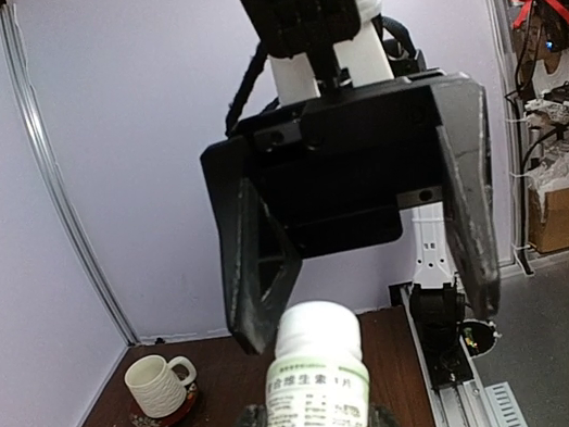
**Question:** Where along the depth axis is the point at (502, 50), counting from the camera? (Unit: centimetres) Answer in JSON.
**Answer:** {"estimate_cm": 56.5}

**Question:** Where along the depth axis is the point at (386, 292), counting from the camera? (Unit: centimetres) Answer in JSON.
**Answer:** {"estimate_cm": 79.0}

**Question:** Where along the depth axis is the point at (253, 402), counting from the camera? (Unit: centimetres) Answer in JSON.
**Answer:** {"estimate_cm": 59.2}

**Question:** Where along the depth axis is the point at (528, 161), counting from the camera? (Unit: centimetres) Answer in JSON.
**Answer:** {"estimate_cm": 62.4}

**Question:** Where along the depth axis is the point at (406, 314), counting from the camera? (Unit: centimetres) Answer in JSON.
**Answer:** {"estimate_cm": 69.4}

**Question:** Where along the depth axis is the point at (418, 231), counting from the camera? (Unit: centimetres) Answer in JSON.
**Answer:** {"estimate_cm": 50.2}

